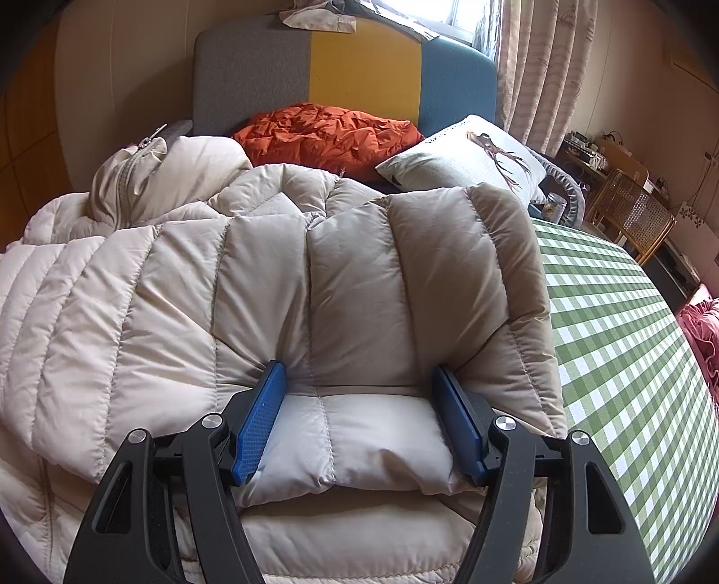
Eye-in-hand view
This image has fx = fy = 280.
the spot at (398, 160) camera range: 52 cm
the spot at (398, 160)–the spot at (390, 378) distance: 52 cm
the spot at (565, 122) distance from lens: 90 cm
the spot at (357, 193)/the spot at (233, 290) farther from lens: The spot at (357, 193)
